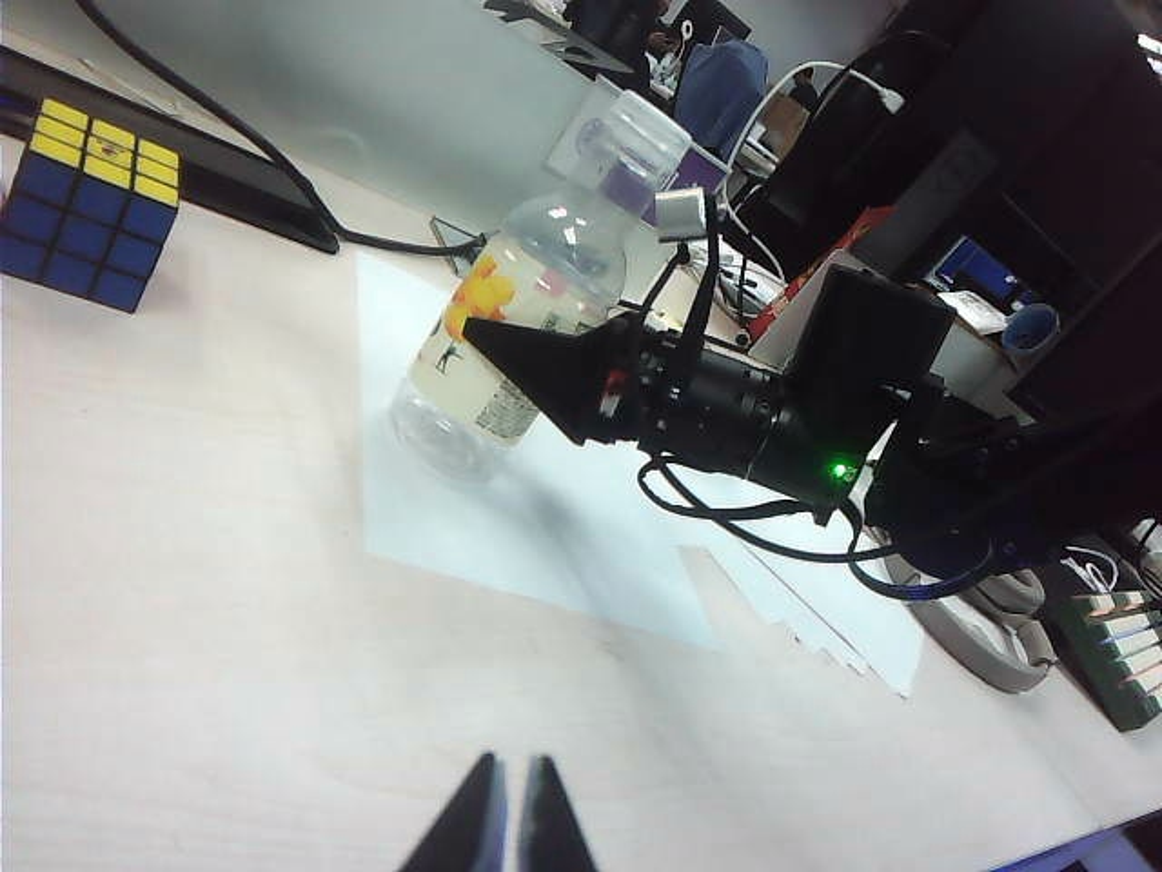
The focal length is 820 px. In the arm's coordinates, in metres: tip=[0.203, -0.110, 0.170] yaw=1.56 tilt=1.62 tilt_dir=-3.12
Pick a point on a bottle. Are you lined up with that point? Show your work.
Bottle: at (551, 273)
Going straight down, the gripper lands: below the picture
Offset right in the picture ≈ -0.001 m
Offset up in the picture ≈ 0.303 m
Picture right, in the arm's axes = (cos(yaw), sin(yaw)) = (cos(1.56), sin(1.56)) = (0.011, 1.000)
Picture up, in the arm's axes = (-sin(yaw), cos(yaw)) = (-1.000, 0.011)
Move = offset right · picture right + offset up · picture up = -0.001 · (0.011, 1.000) + 0.303 · (-1.000, 0.011) = (-0.303, 0.002) m
Goal = tip + move = (0.203, -0.110) + (-0.303, 0.002) = (-0.100, -0.108) m
Length of the move = √((-0.303)² + 0.002²) = 0.303 m
Lined up (within 0.02 m)? 0.303 ≥ 0.02, so no
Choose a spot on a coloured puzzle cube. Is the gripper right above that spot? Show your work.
Coloured puzzle cube: at (91, 208)
Going straight down, the gripper lands: below the picture
Offset right in the picture ≈ -0.179 m
Offset up in the picture ≈ 0.277 m
Picture right, in the arm's axes = (cos(yaw), sin(yaw)) = (cos(1.56), sin(1.56)) = (0.011, 1.000)
Picture up, in the arm's axes = (-sin(yaw), cos(yaw)) = (-1.000, 0.011)
Move = offset right · picture right + offset up · picture up = -0.179 · (0.011, 1.000) + 0.277 · (-1.000, 0.011) = (-0.279, -0.176) m
Goal = tip + move = (0.203, -0.110) + (-0.279, -0.176) = (-0.076, -0.286) m
Length of the move = √((-0.279)² + (-0.176)²) = 0.330 m
Lined up (within 0.02 m)? 0.330 ≥ 0.02, so no
